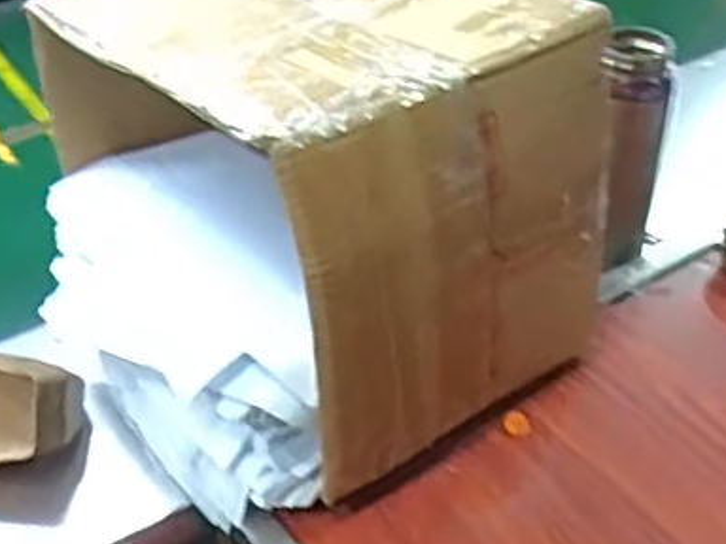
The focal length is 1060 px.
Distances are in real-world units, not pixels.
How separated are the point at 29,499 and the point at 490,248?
420 millimetres

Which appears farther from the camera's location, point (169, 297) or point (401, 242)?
point (169, 297)

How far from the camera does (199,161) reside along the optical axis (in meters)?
0.938

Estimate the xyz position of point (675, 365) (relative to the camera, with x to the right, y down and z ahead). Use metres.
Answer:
(0.261, 0.078, 0.901)

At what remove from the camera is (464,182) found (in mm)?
689

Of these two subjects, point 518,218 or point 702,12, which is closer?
point 518,218

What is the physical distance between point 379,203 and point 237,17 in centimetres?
22.7

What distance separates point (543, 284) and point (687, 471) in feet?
0.594

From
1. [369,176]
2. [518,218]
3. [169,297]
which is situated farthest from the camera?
[169,297]

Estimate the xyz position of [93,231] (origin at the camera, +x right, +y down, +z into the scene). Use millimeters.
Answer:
(-240, -36, 937)

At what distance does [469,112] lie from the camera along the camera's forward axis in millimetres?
680

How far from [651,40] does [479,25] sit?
244 millimetres

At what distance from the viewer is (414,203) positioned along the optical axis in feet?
2.170

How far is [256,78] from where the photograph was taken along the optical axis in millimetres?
681

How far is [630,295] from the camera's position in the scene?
0.966m

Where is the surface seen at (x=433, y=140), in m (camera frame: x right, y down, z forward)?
(0.044, -0.082, 0.667)

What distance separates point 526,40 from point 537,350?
244 mm

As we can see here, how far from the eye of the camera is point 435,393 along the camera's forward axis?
0.749 meters

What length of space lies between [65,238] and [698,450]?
56.0 centimetres

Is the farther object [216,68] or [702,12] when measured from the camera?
[702,12]

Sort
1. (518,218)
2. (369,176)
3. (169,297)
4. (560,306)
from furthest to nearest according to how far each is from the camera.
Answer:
(169,297), (560,306), (518,218), (369,176)

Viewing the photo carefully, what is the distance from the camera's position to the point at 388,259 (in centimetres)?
66.0

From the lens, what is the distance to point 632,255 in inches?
39.34
